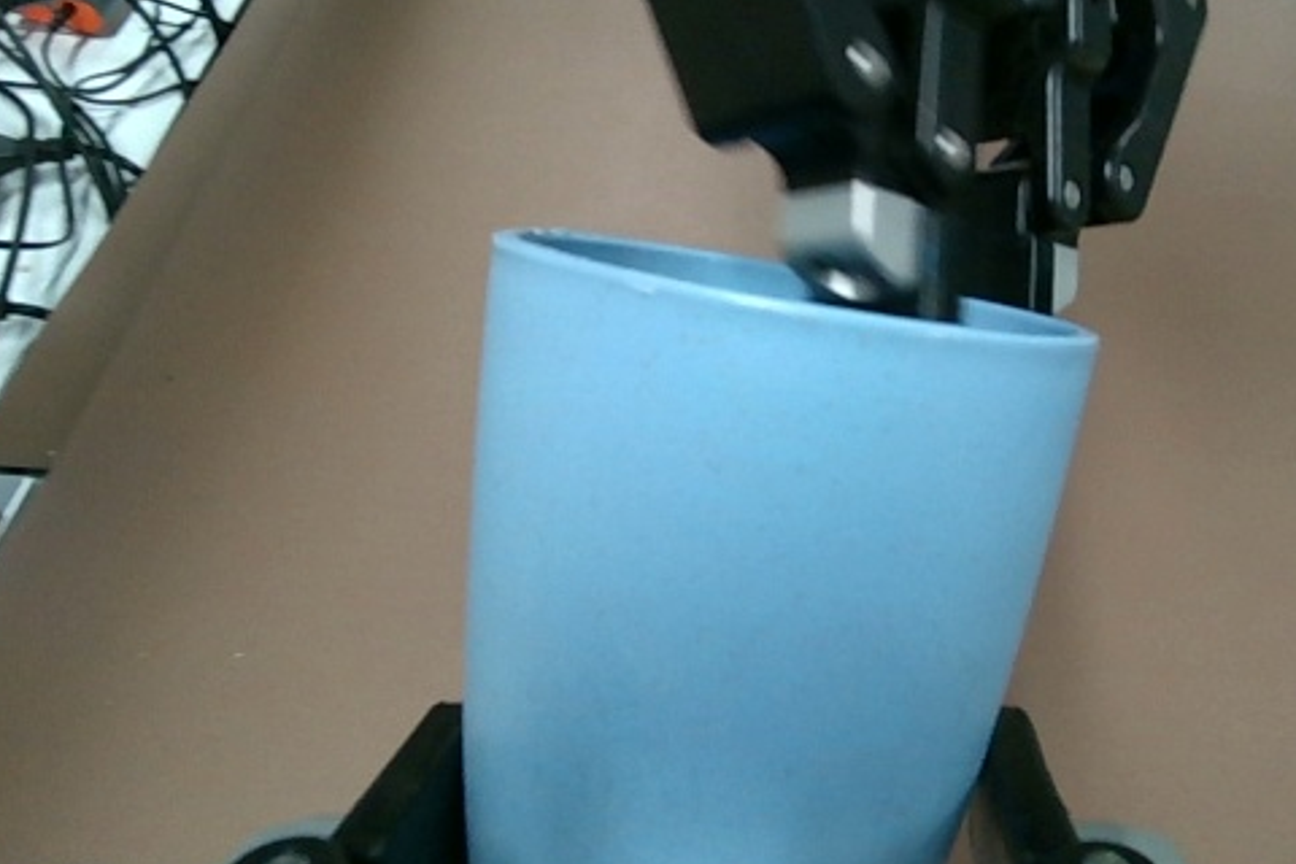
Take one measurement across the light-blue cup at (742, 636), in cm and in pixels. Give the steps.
True size ≈ 9.3 cm
Opposite edges: (470, 600), (1008, 672)
Apparent size = √((1008 − 470)² + (672 − 600)²) = 543 px
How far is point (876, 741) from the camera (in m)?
0.168
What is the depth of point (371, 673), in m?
0.442
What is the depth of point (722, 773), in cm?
16.4
